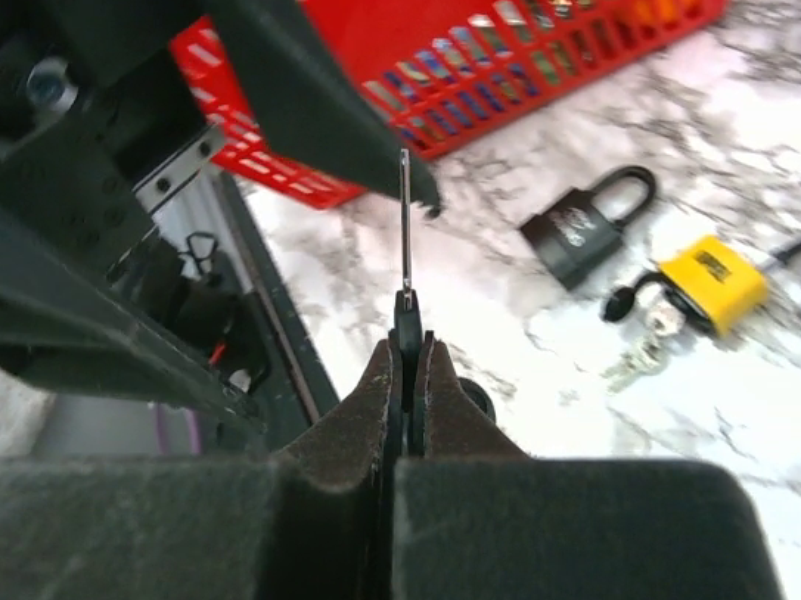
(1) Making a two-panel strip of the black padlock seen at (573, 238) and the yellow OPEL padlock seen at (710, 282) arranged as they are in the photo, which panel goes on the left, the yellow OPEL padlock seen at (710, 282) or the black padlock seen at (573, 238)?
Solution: the black padlock
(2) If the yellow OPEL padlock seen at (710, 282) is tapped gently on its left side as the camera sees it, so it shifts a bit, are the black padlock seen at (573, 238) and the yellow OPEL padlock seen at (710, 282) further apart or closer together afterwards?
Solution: further apart
